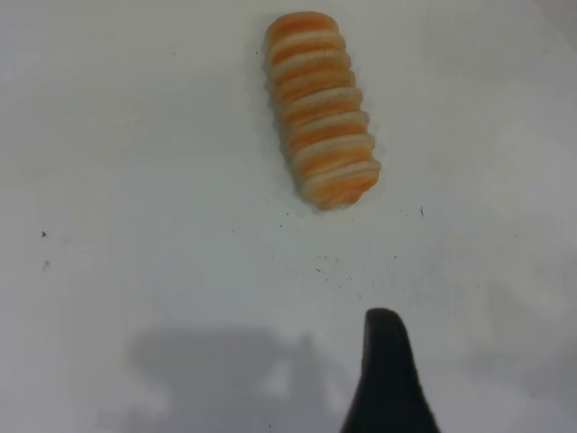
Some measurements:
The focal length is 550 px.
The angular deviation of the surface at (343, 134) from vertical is 86 deg.
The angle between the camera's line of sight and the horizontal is 76 deg.
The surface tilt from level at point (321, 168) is 20 deg.
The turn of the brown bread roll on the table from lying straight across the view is 77 deg.
